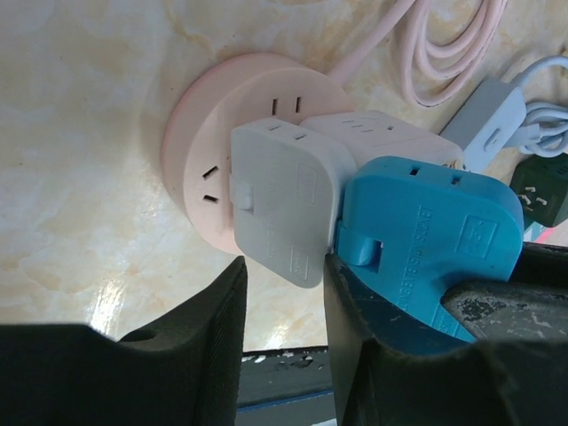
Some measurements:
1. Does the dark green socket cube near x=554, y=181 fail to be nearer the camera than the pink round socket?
yes
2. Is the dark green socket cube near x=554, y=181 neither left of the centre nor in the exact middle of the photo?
yes
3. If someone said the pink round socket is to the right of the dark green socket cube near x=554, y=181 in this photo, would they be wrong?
yes
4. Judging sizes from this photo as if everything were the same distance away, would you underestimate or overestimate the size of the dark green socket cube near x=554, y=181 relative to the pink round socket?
underestimate
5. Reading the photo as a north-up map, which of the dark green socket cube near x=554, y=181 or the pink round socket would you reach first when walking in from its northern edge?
the pink round socket
